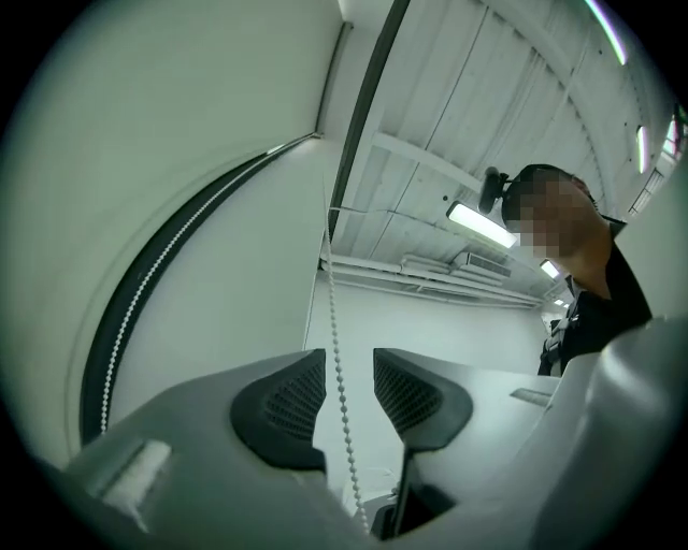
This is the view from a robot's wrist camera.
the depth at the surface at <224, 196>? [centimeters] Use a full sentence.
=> The surface at <224, 196> has a depth from the camera of 27.6 cm.
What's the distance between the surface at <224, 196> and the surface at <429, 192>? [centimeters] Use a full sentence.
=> The surface at <224, 196> and the surface at <429, 192> are 167.9 cm apart.
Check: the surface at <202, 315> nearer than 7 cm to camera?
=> No
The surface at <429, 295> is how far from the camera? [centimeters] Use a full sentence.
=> The z-distance from the camera to the surface at <429, 295> is 218.1 cm.
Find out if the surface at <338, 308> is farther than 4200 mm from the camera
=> No
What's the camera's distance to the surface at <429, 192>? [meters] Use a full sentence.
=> The depth of the surface at <429, 192> is 1.396 m.
